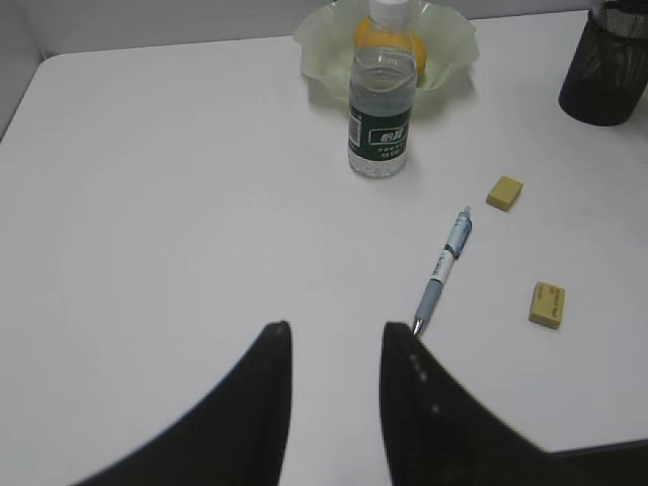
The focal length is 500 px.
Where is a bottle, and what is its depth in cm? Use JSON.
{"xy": [383, 71], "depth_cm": 42.0}
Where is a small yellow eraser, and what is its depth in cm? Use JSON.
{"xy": [548, 303], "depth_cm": 38.8}
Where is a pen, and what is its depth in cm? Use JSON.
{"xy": [462, 228], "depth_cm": 44.5}
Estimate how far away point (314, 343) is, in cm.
38.2
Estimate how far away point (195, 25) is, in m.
0.669
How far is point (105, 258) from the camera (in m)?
0.443
